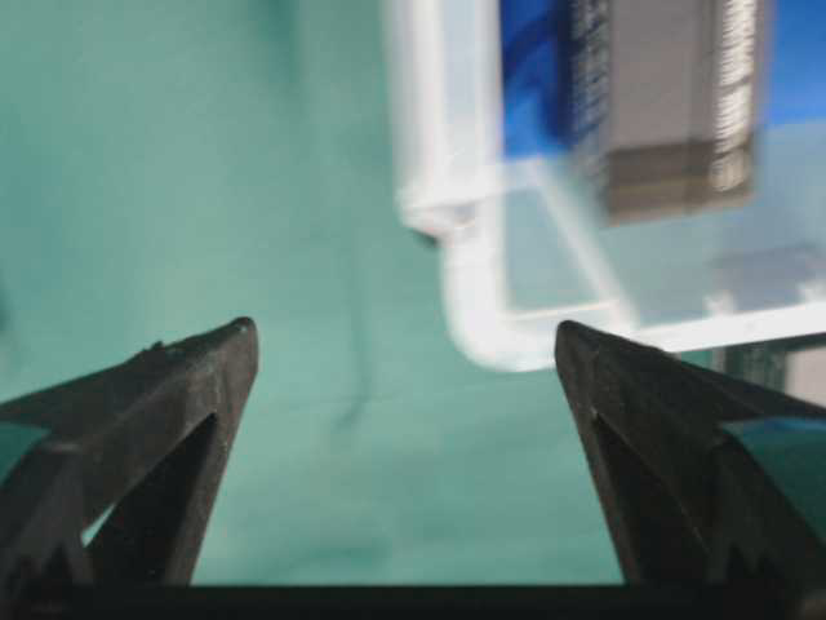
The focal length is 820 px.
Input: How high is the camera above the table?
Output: 38.0 cm
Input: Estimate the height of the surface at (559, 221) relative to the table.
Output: 8.7 cm
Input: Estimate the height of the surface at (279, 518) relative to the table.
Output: 0.0 cm
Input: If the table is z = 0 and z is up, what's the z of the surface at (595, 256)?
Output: 11.8 cm
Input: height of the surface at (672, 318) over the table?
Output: 16.2 cm
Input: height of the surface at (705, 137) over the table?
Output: 12.0 cm
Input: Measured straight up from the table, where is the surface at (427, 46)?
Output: 16.4 cm
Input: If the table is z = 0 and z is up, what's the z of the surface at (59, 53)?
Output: 0.0 cm
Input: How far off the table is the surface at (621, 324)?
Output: 16.3 cm
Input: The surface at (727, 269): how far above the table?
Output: 13.5 cm
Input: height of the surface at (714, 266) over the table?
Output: 13.2 cm
